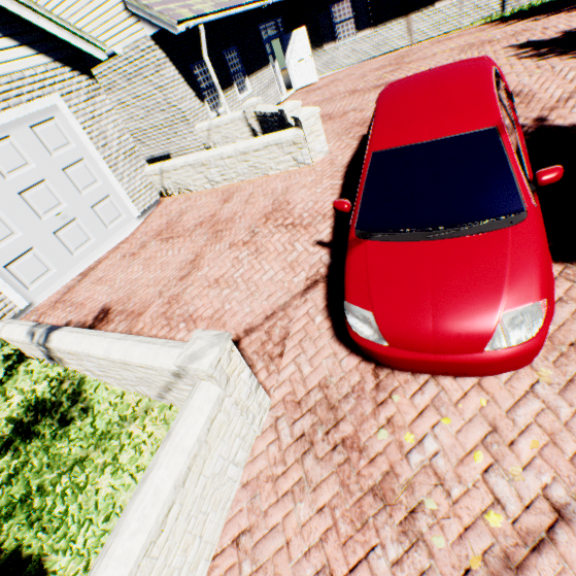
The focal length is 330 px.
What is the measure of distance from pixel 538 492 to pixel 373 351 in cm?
164

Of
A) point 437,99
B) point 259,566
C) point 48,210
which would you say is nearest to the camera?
point 259,566

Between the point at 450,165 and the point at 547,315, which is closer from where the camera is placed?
the point at 547,315

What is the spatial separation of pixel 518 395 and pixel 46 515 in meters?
5.49

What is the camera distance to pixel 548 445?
111 inches

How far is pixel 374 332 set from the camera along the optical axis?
332 centimetres

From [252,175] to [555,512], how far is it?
23.6 feet

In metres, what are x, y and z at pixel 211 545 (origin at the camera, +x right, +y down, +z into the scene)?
(-0.74, 2.50, 3.26)

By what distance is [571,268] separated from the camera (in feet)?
11.9

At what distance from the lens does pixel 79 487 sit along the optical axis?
13.7ft

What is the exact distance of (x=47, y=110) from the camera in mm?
6810

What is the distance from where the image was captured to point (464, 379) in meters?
3.38

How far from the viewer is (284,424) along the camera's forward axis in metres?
3.84

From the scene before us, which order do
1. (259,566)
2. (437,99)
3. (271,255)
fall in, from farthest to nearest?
(271,255), (437,99), (259,566)

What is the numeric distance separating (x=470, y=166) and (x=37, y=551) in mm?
6446

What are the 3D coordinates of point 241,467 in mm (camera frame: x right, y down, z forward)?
(-508, 1960, 3659)

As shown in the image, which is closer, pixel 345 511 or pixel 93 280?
pixel 345 511

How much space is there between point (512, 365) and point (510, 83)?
6.25m

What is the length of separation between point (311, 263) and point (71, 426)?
426 cm

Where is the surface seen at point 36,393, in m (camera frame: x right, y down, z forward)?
(-4.04, 1.69, 5.34)

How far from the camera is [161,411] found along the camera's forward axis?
4.61 m

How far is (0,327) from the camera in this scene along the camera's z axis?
18.9 ft
